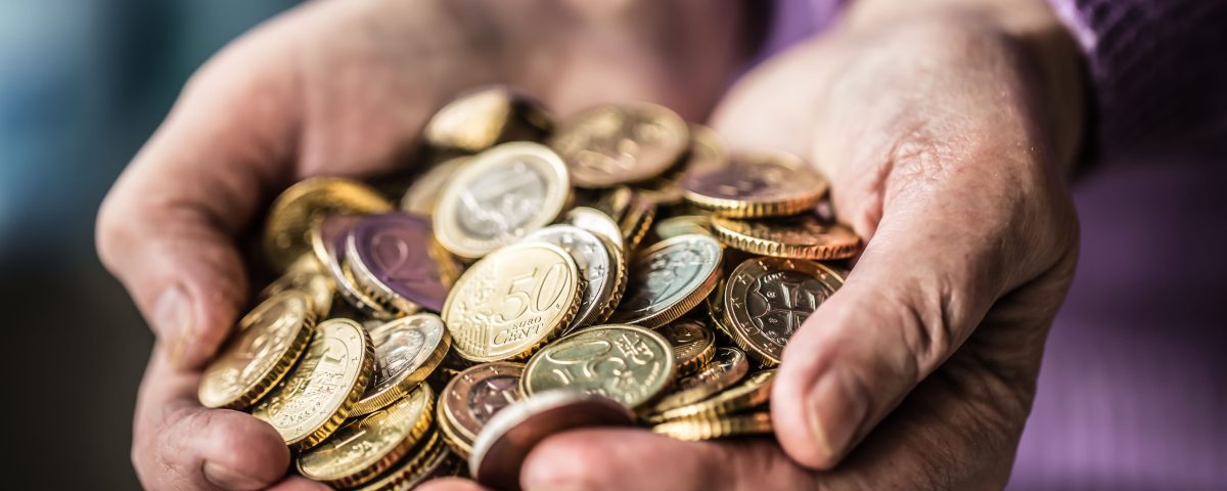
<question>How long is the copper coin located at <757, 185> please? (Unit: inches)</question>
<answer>1 in.</answer>
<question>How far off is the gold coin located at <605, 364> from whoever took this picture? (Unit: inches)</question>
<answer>8 in.</answer>
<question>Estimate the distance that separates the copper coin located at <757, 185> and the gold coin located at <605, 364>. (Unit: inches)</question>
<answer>2 in.</answer>
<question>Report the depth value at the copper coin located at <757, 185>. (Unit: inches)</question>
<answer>9 in.</answer>
